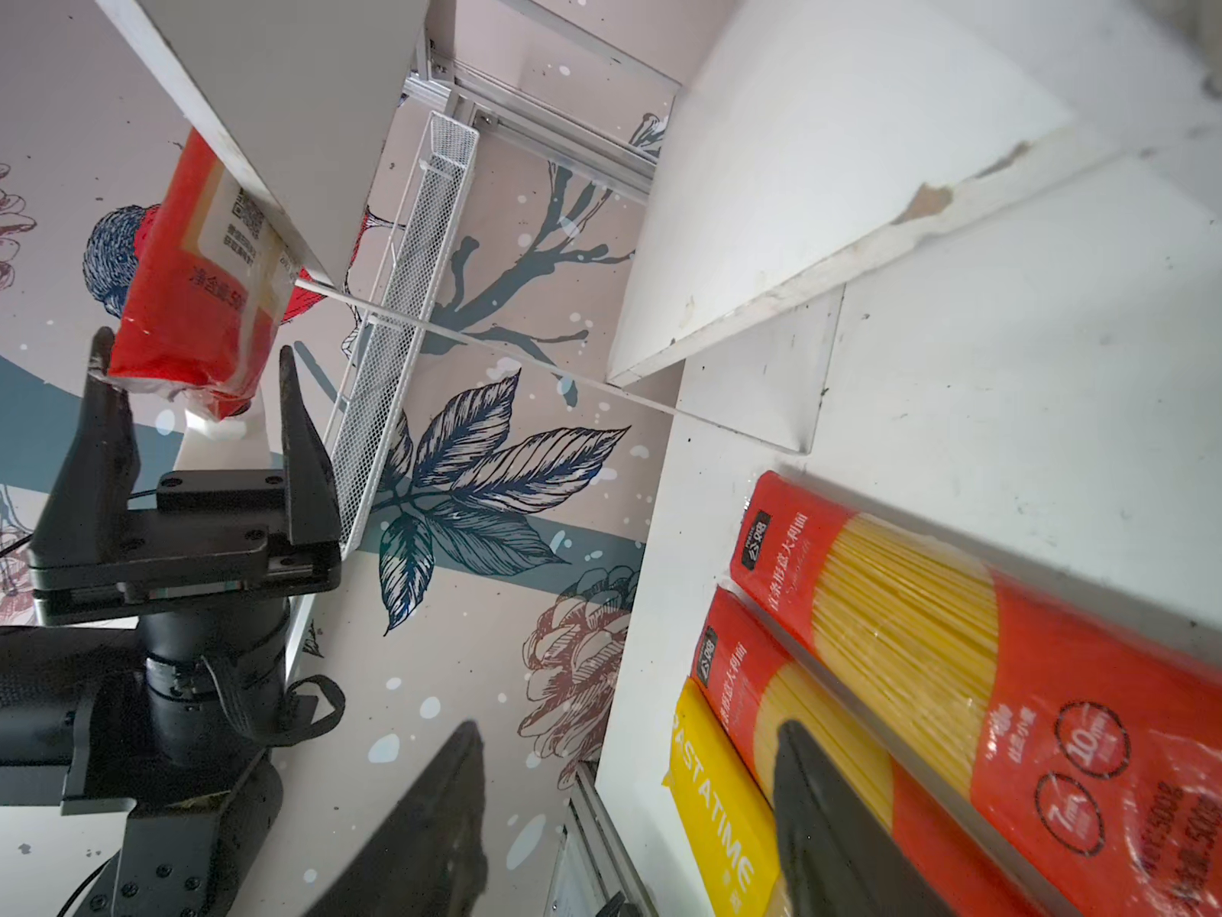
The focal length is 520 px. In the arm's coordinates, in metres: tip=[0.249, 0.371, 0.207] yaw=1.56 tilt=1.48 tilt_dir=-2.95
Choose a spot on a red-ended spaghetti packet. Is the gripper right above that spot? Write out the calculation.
Red-ended spaghetti packet: at (1144, 772)
Going straight down, the gripper lands at: (1184, 860)
Error right in the picture ≈ 0.006 m (measured parallel to the ground, though from here the point appears left of the landing spot)
Error up in the picture ≈ 0.018 m
Picture right, in the arm's axes = (cos(yaw), sin(yaw)) = (cos(1.56), sin(1.56)) = (0.011, 1.000)
Picture up, in the arm's axes = (-sin(yaw), cos(yaw)) = (-1.000, 0.011)
Move = error right * picture right + error up * picture up = 0.006 * (0.011, 1.000) + 0.018 * (-1.000, 0.011) = (-0.018, 0.006) m
New position = tip + move = (0.249, 0.371) + (-0.018, 0.006) = (0.231, 0.377) m
Length of the move = sqrt((-0.018)^2 + 0.006^2) = 0.019 m
Lined up (within 0.02 m)? 0.019 < 0.02, so yes
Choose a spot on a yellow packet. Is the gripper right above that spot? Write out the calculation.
Yellow packet: at (721, 804)
Going straight down, the gripper lands at: (1184, 860)
Error right in the picture ≈ -0.224 m
Error up in the picture ≈ 0.080 m
Picture right, in the arm's axes = (cos(yaw), sin(yaw)) = (cos(1.56), sin(1.56)) = (0.011, 1.000)
Picture up, in the arm's axes = (-sin(yaw), cos(yaw)) = (-1.000, 0.011)
Move = error right * picture right + error up * picture up = -0.224 * (0.011, 1.000) + 0.080 * (-1.000, 0.011) = (-0.082, -0.223) m
New position = tip + move = (0.249, 0.371) + (-0.082, -0.223) = (0.167, 0.148) m
Length of the move = sqrt((-0.082)^2 + (-0.223)^2) = 0.238 m
Lined up (within 0.02 m)? 0.238 >= 0.02, so no
